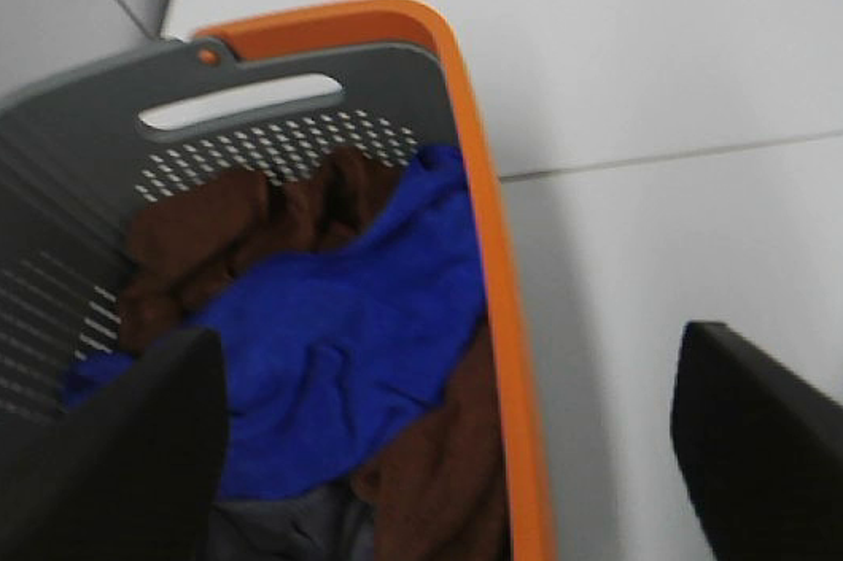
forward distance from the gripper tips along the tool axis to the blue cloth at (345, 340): 10.9 inches
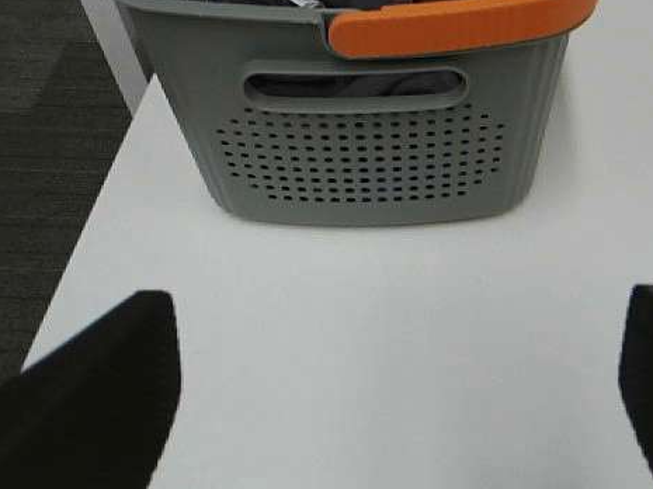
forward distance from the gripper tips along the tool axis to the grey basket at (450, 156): 11.5 inches
